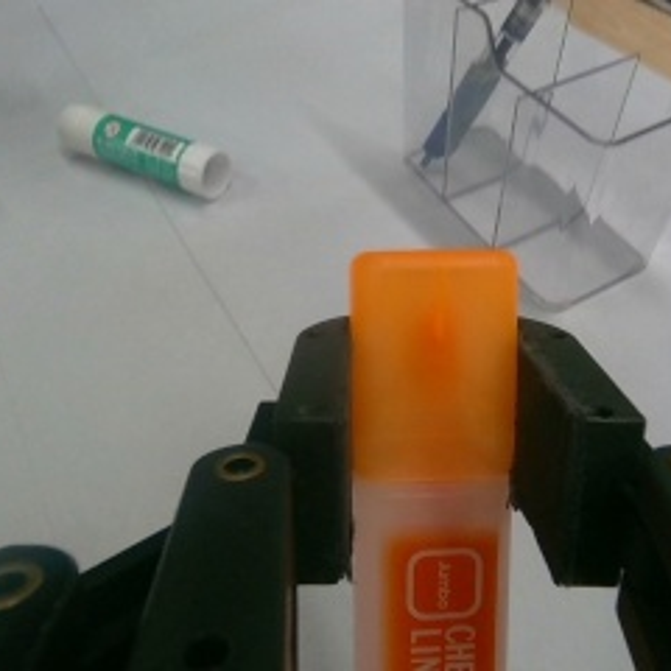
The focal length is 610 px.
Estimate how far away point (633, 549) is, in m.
0.07
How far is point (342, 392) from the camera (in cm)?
8.0
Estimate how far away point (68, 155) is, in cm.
33.7
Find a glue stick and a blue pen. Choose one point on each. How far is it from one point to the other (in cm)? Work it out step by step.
Glue stick: pixel (166, 157), depth ≈ 29.7 cm
Blue pen: pixel (479, 85), depth ≈ 23.5 cm
Difference in the image plane ≈ 14.3 cm
Depth difference = 29.7 - 23.5 = 6.2 cm
Total distance = sqrt(difference in the image plane^2 + depth difference^2) = sqrt(14.3^2 + 6.2^2) = 15.6 cm
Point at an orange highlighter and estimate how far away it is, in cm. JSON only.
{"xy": [431, 322], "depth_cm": 9.1}
